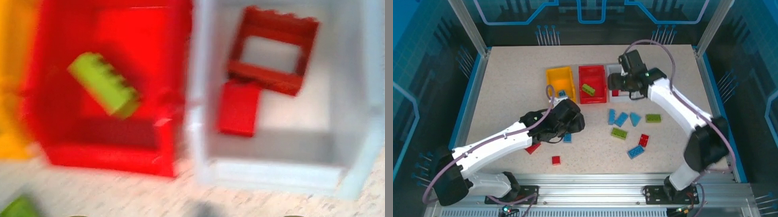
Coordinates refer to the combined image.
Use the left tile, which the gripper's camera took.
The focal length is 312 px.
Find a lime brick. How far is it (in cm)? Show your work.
Pixel: (104, 85)
Opposite edges: (78, 55), (132, 113)
Apparent span = √((132 − 78)² + (113 − 55)²) = 79 px
Actual span ≈ 7.2 cm
Distance = focal length × actual span / apparent span = 312 × 7.2 / 79 = 28.4 cm
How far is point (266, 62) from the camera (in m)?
0.286
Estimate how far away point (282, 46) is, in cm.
28.6
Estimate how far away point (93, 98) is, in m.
0.311
